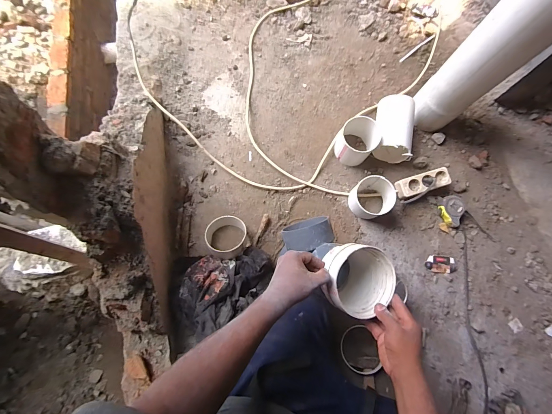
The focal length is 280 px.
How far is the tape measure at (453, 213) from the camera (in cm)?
88.9
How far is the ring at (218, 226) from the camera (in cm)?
82.2
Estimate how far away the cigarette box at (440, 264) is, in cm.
85.4
